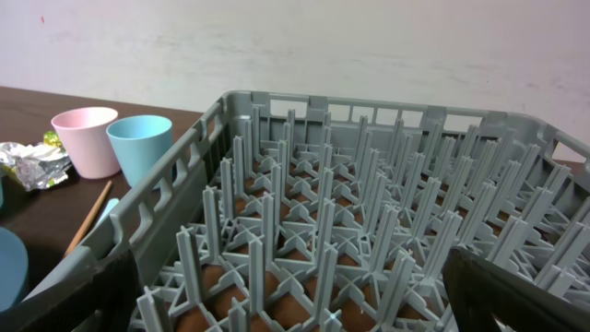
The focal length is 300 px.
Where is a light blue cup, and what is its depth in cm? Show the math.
Pixel: (142, 141)
Opposite edges: (117, 156), (171, 134)
Apparent span = √((171 - 117)² + (156 - 134)²) = 58 px
Physical span ≈ 6.9 cm
Depth = focal length × physical span / apparent span = 300 × 6.9 / 58 = 35.7 cm
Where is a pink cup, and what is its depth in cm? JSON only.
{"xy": [80, 132], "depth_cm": 36.7}
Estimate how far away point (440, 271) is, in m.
0.090
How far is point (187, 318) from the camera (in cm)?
24.7
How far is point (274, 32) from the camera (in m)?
0.553
